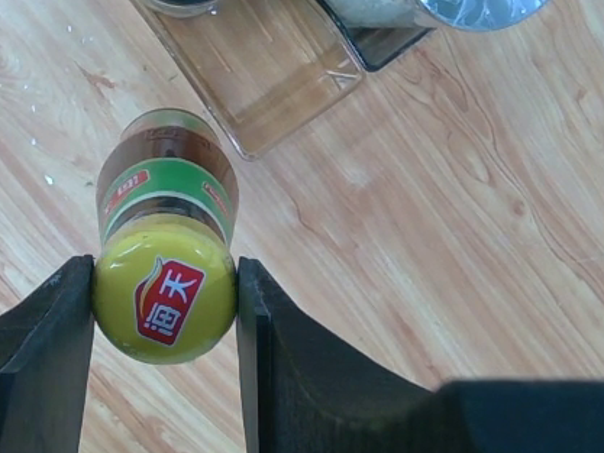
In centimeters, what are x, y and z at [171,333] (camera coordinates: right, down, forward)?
(-2.9, 2.4, 13.8)

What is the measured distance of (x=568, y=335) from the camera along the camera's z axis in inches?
19.48

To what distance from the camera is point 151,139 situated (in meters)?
0.201

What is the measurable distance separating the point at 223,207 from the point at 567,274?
36.8 centimetres

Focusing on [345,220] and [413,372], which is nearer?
[345,220]

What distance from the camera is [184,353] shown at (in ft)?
0.461

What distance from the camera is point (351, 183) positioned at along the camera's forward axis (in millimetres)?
425

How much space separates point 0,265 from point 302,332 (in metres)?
0.352

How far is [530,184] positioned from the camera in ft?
1.487

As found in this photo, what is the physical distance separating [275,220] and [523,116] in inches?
6.97

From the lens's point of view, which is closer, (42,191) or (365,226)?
(42,191)

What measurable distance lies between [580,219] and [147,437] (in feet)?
1.116

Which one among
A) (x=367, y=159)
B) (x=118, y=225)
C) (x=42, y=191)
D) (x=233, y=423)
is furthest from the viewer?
(x=233, y=423)

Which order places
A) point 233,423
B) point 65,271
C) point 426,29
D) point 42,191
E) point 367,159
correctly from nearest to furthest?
point 65,271, point 426,29, point 42,191, point 367,159, point 233,423

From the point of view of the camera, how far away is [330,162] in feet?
1.370

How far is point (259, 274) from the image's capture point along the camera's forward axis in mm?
127

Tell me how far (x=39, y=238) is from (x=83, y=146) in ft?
0.223

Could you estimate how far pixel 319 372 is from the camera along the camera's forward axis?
0.080 meters

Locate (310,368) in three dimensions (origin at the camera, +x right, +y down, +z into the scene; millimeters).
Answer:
(1, 18, 82)

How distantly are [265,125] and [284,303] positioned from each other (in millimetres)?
304

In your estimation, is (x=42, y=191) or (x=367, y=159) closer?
(x=42, y=191)

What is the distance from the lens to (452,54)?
1.360ft

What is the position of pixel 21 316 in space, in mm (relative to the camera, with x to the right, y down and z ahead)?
(-45, 15, 94)
